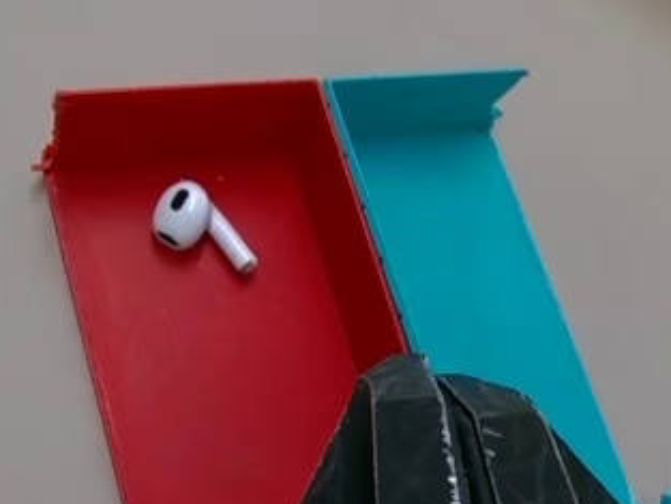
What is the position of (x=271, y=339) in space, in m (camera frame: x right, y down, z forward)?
(-0.017, 0.025, 0.236)

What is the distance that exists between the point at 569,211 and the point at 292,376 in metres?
0.120

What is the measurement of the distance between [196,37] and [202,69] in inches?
0.49

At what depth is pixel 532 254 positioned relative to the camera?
0.277 m

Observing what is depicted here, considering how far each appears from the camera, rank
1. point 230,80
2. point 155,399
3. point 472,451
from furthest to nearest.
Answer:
1. point 230,80
2. point 155,399
3. point 472,451

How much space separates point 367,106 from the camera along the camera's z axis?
0.858 ft

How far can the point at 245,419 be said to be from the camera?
8.79 inches

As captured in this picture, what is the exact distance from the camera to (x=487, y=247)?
27.2 cm

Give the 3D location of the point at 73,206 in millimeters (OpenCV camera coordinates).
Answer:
(-71, -12, 237)

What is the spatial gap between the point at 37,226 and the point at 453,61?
6.10 inches

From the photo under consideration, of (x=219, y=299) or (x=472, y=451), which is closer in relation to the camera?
(x=472, y=451)

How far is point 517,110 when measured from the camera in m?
0.307

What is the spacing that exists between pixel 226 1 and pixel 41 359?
0.136 meters

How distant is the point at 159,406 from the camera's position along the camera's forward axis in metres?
0.218

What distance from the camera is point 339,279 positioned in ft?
0.795

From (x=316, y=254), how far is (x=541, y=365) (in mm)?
78

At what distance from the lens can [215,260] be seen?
0.242 meters

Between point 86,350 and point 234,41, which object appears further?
point 234,41

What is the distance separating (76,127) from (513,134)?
149 mm

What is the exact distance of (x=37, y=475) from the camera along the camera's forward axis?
205mm

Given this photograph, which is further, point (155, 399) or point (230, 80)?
point (230, 80)

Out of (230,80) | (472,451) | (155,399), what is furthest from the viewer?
(230,80)

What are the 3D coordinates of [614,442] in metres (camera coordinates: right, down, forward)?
(0.086, 0.059, 0.254)
